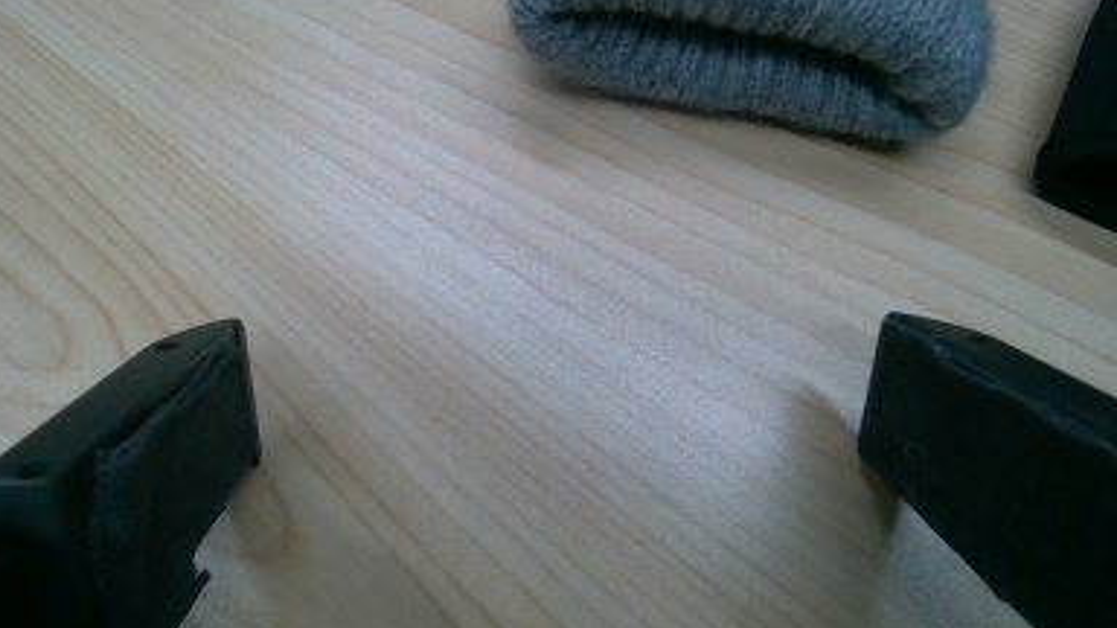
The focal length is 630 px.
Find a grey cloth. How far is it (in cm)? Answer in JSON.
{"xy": [824, 39], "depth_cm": 10.4}
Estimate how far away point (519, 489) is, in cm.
9.4
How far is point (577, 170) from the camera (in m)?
0.121
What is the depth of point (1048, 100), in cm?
12.9
